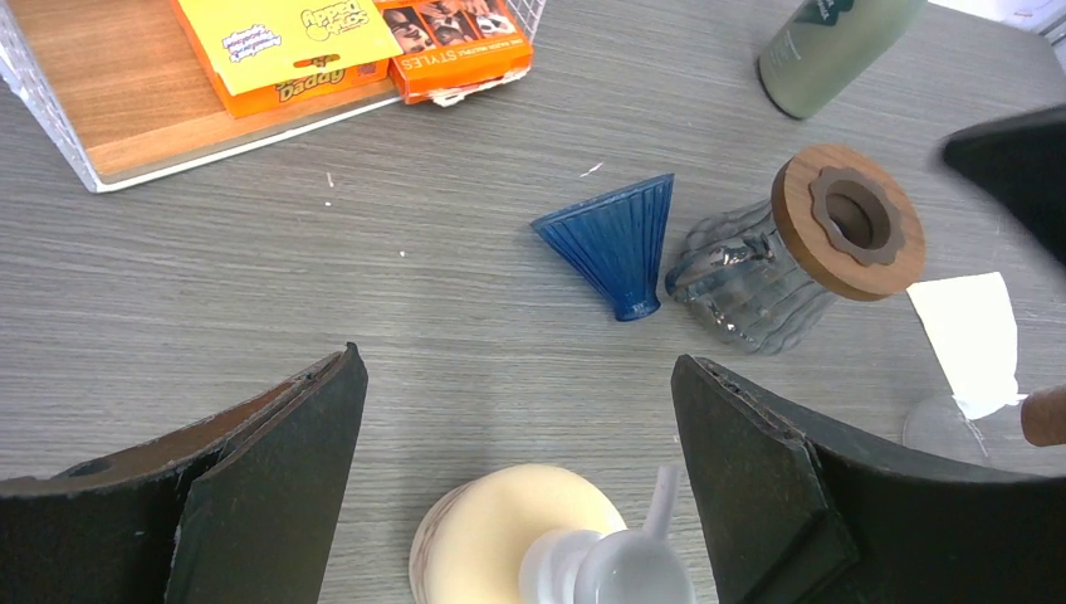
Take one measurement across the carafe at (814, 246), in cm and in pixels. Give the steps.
Real size ≈ 14.5 cm
Endpoints: (704, 324), (899, 187)
Size in the image = √((899 − 704)² + (324 − 187)²) = 238 px
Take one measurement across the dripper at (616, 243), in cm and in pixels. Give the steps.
Real size ≈ 8.2 cm
Endpoints: (600, 195), (642, 317)
Size in the image = √((642 − 600)² + (317 − 195)²) = 129 px
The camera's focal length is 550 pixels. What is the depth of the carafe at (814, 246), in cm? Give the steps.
Depth = focal length × real size / size in the image = 550 × 14.5 / 238 = 33.5 cm
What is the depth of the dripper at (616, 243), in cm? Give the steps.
Depth = focal length × real size / size in the image = 550 × 8.2 / 129 = 35.0 cm
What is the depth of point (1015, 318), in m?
0.490
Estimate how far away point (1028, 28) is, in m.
0.709
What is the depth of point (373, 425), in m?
0.301
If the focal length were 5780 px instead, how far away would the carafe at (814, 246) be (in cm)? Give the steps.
Depth = focal length × real size / size in the image = 5780 × 14.5 / 238 = 352.1 cm
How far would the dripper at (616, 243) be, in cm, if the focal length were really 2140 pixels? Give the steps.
Depth = focal length × real size / size in the image = 2140 × 8.2 / 129 = 136.0 cm
